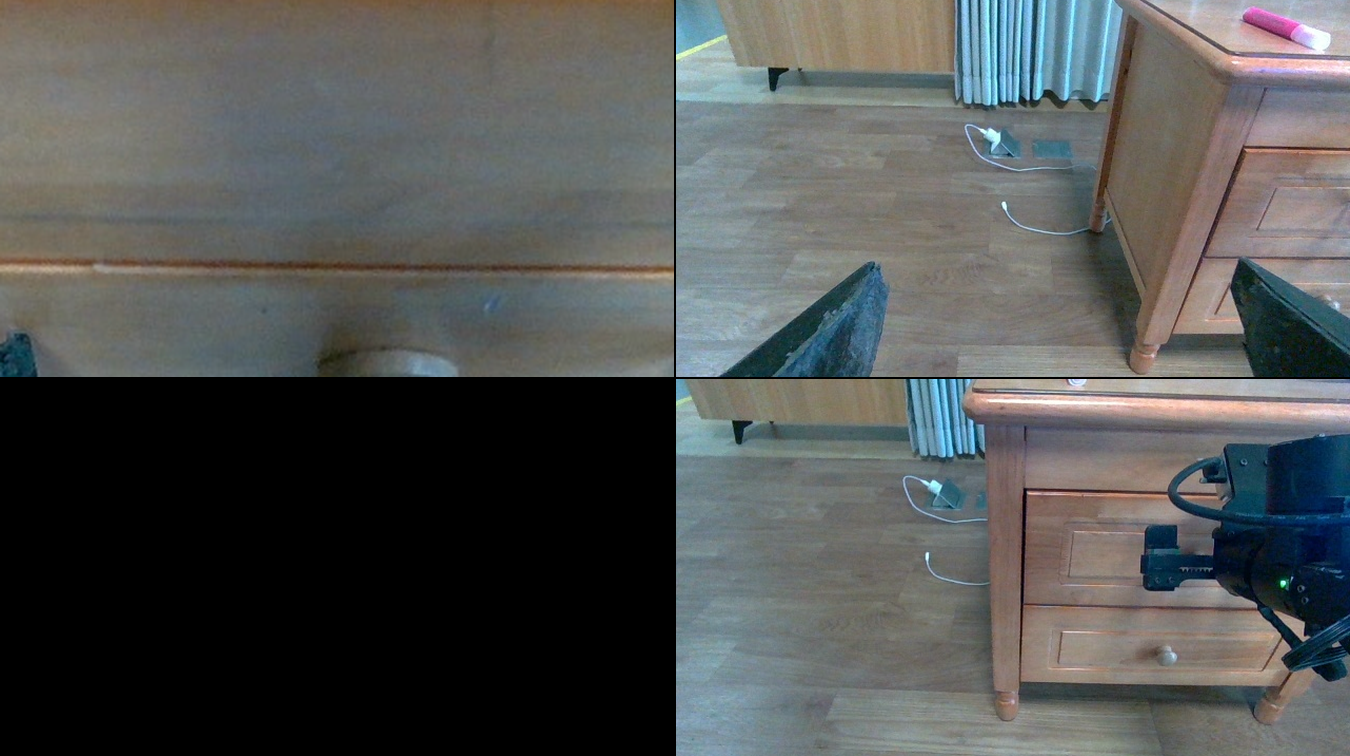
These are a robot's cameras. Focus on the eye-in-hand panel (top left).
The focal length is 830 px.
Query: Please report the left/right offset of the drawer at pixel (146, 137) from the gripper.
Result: 0.7 inches left to line up with the drawer at pixel (146, 137).
